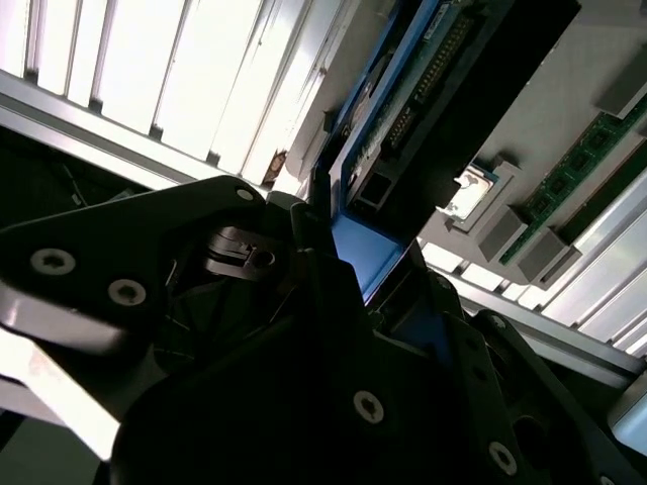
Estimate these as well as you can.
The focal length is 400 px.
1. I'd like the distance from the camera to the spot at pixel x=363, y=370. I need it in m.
0.071 metres
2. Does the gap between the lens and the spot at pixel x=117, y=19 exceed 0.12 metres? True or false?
true
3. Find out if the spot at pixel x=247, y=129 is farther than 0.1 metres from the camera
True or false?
true
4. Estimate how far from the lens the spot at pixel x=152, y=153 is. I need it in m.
0.268 metres
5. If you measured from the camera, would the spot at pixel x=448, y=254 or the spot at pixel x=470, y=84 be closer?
the spot at pixel x=470, y=84
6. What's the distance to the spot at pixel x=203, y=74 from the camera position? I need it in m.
0.242 metres
